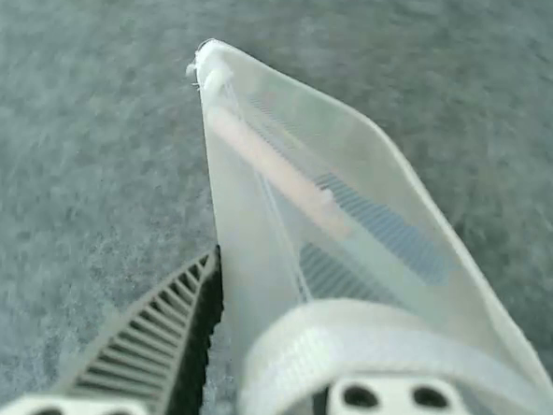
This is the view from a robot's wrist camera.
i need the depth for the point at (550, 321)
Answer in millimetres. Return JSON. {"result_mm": 255}
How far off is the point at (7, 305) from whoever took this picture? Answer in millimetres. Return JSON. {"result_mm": 260}
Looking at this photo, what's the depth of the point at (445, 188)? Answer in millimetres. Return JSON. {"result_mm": 260}
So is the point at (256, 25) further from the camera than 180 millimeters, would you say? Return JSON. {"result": true}
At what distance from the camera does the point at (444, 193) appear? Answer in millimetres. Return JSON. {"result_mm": 260}
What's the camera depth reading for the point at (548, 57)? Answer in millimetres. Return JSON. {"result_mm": 269}
